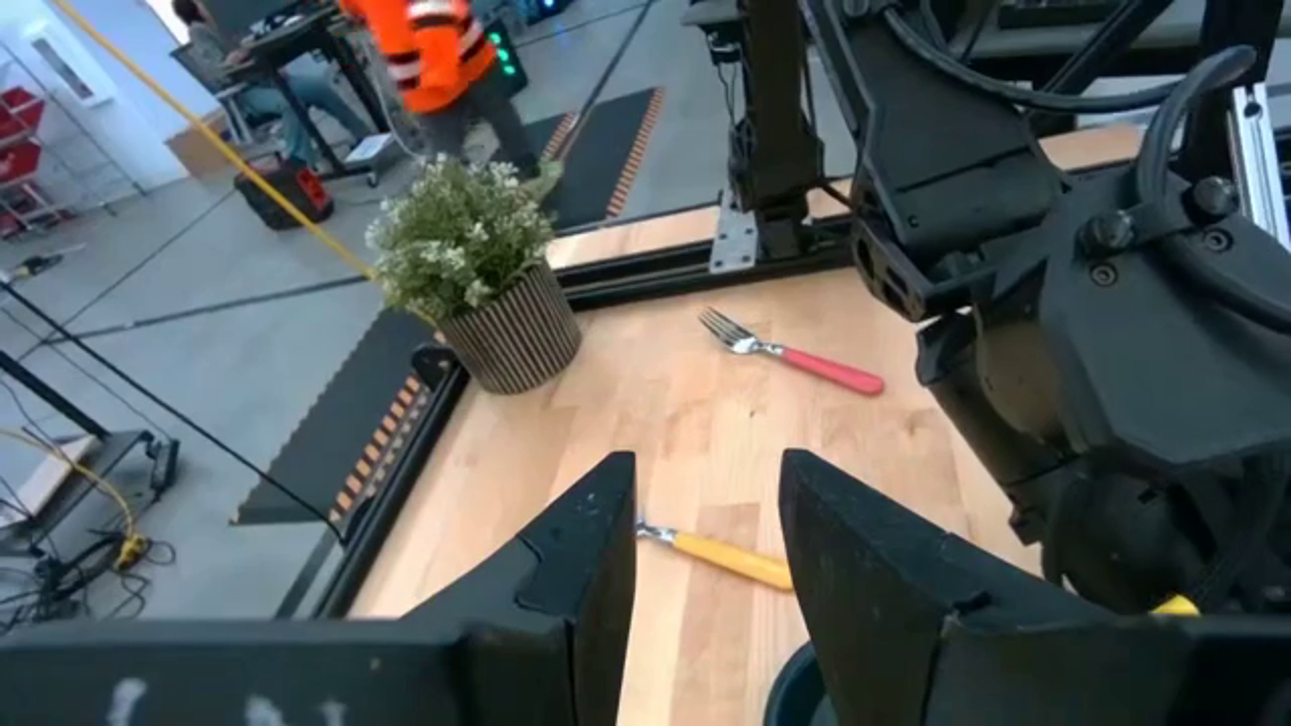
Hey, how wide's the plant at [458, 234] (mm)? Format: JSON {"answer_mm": 160}
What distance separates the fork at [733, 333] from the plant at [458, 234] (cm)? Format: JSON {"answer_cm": 27}
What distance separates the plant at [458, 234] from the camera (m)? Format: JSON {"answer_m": 0.58}
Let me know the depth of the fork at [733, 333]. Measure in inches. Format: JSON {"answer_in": 25}
